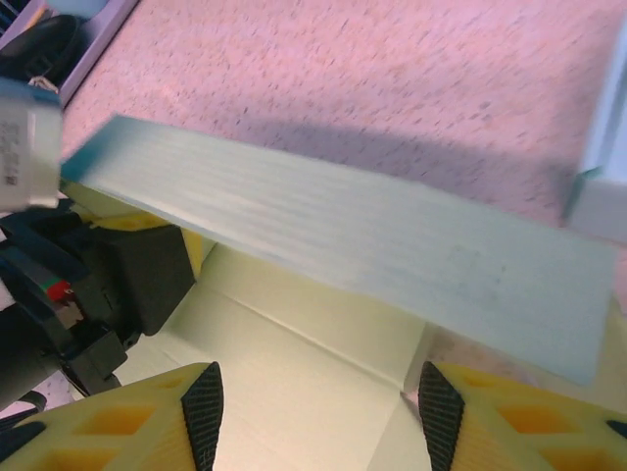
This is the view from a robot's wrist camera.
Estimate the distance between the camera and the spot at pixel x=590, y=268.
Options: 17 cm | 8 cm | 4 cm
8 cm
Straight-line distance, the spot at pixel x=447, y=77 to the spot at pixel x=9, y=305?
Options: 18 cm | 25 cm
25 cm
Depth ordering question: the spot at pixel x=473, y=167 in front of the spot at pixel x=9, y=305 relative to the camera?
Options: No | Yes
No
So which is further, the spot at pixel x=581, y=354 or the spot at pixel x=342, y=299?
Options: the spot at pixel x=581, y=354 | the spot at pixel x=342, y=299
the spot at pixel x=342, y=299
